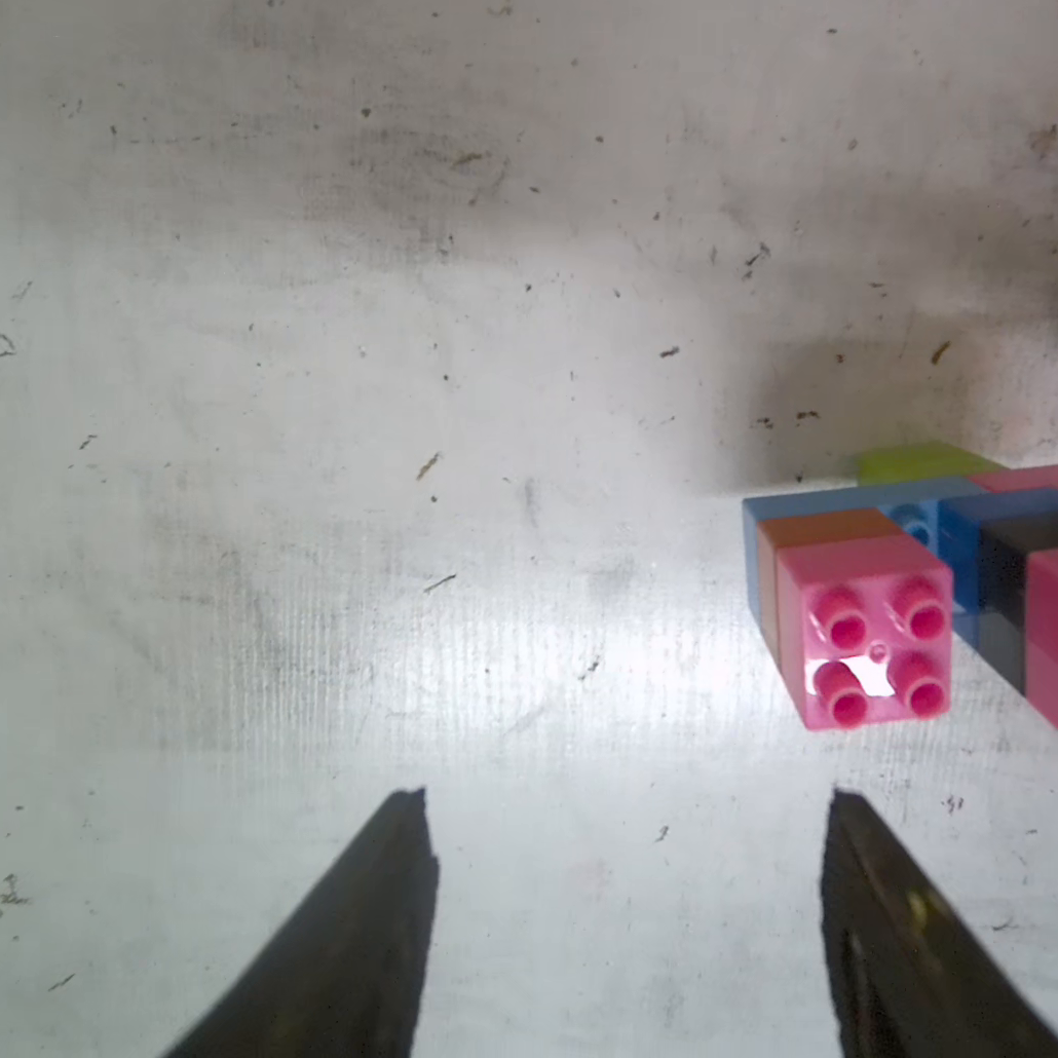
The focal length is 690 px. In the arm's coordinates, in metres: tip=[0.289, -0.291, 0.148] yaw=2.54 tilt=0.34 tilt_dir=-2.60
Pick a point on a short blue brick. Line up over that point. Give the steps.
Short blue brick: pixel (902, 507)
Where the gripper would land: (568, 533)
Gap right in the image ≈ 0.084 m
Gap up in the image ≈ 0.020 m
Image right, in the arm's axes = (cos(yaw), sin(yaw)) = (cos(2.54), sin(2.54)) = (-0.824, 0.566)
Image up, in the arm's axes = (-sin(yaw), cos(yaw)) = (-0.566, -0.824)
Move = gap right * image right + gap up * image up = 0.084 * (-0.824, 0.566) + 0.020 * (-0.566, -0.824) = (-0.081, 0.031) m
New position = tip + move = (0.289, -0.291) + (-0.081, 0.031) = (0.208, -0.260) m
Distance to move = sqrt((-0.081)^2 + 0.031^2) = 0.087 m
Already lined up (within 0.02 m)? 0.087 >= 0.02, so no
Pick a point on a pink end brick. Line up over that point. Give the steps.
Pink end brick: pixel (861, 593)
Where the gripper would land: (568, 533)
Gap right in the image ≈ 0.054 m
Gap up in the image ≈ 0.015 m (as if seen from straight overhead; perspective puts the point's pixel below the landing spot)
Image right, in the arm's axes = (cos(yaw), sin(yaw)) = (cos(2.54), sin(2.54)) = (-0.824, 0.566)
Image up, in the arm's axes = (-sin(yaw), cos(yaw)) = (-0.566, -0.824)
Move = gap right * image right + gap up * image up = 0.054 * (-0.824, 0.566) + 0.015 * (-0.566, -0.824) = (-0.053, 0.018) m
New position = tip + move = (0.289, -0.291) + (-0.053, 0.018) = (0.236, -0.273) m
Distance to move = sqrt((-0.053)^2 + 0.018^2) = 0.056 m
Already lined up (within 0.02 m)? 0.056 >= 0.02, so no
